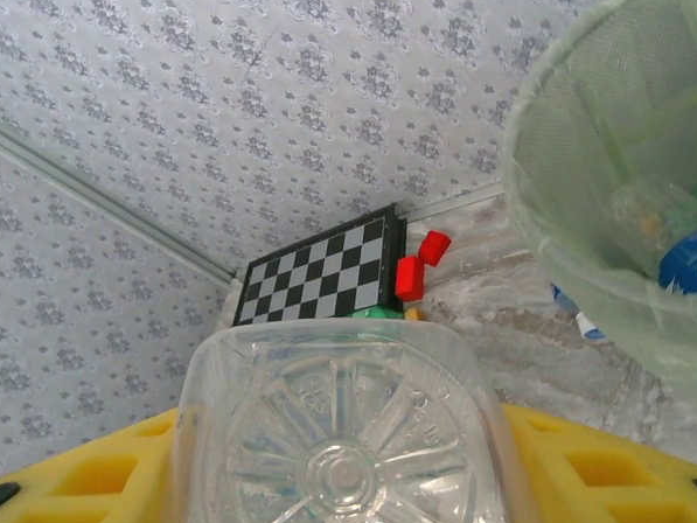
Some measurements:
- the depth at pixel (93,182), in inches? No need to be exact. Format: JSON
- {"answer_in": 35}
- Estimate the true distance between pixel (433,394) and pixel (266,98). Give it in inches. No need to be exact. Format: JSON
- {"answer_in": 25}
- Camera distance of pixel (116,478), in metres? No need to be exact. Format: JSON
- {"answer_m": 0.07}
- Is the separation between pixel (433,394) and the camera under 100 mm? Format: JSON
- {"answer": true}
